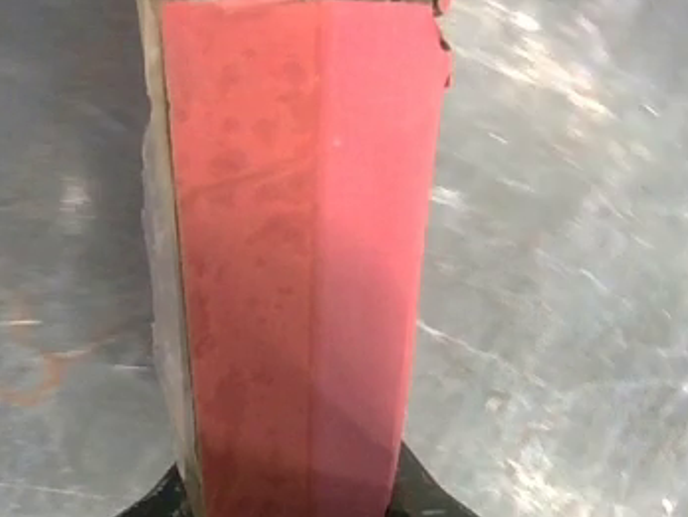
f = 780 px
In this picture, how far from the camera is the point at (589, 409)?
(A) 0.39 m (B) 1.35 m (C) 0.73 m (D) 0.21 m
(D)
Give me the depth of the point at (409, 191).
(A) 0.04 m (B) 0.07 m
(B)
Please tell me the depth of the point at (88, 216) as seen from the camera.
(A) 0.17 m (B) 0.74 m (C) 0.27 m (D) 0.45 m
(A)
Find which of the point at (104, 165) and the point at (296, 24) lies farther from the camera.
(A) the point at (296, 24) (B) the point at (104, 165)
(B)
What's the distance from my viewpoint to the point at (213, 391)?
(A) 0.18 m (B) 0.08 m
(B)
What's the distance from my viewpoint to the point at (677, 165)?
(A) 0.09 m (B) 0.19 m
(B)
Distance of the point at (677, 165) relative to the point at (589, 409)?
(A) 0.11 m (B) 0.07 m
(B)
